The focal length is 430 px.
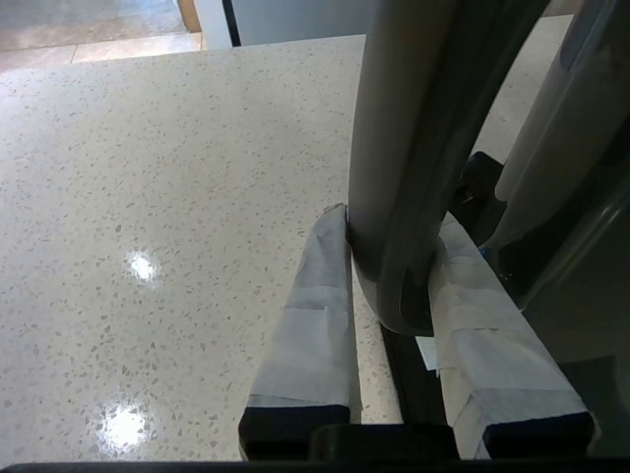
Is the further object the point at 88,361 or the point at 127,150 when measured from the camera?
the point at 127,150

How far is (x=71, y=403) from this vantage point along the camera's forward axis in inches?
10.06

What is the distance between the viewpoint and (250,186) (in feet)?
1.131

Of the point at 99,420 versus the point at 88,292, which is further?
the point at 88,292

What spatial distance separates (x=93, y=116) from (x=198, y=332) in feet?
0.851

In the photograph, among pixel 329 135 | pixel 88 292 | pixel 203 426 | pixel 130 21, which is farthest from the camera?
pixel 130 21

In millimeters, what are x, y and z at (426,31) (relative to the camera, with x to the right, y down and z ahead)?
(19, -34, 70)

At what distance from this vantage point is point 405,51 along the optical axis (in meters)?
0.075

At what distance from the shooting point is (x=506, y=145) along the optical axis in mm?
357

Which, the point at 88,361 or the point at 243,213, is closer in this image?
the point at 88,361

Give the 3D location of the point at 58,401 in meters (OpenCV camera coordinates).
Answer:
(-0.149, 0.096, 0.257)

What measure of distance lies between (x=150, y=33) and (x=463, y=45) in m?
2.481

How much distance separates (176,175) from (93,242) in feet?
0.265

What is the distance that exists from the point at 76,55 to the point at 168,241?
219.7 centimetres

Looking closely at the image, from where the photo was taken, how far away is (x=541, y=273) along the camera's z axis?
0.417ft

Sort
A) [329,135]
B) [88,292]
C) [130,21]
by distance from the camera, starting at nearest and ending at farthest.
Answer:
[88,292], [329,135], [130,21]

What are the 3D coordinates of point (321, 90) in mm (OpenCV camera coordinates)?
(7, -140, 413)

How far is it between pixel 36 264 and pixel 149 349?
11.8 centimetres

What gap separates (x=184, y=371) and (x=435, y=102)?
0.233 meters

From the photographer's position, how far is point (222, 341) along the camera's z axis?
0.268 metres

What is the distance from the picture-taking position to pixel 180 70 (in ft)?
1.483

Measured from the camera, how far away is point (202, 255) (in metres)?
0.309

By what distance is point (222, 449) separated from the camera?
232 mm
